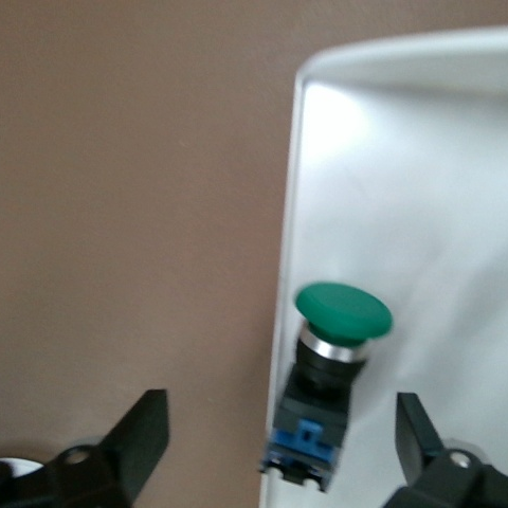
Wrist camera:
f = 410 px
The lateral and vertical move bringing the gripper in line with the button @ <327, 369> is 1.7 centimetres right and 1.1 centimetres up.
Projected onto the approach axis, the distance from the fingertips to the button @ <327, 369> comes to 0.9 centimetres.
